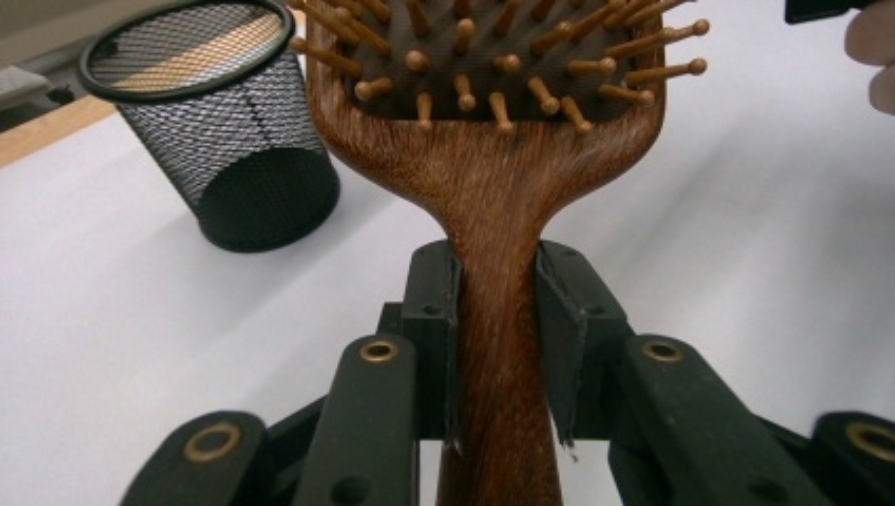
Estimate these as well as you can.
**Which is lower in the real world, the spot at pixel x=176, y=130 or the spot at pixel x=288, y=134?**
The spot at pixel x=288, y=134.

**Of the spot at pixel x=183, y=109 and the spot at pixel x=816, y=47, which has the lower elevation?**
The spot at pixel x=816, y=47.

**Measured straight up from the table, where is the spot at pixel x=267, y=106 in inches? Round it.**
3 inches.

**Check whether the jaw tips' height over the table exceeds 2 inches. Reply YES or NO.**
YES.

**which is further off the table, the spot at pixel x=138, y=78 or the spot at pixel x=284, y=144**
The spot at pixel x=138, y=78.

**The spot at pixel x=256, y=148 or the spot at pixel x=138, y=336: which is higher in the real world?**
The spot at pixel x=256, y=148.

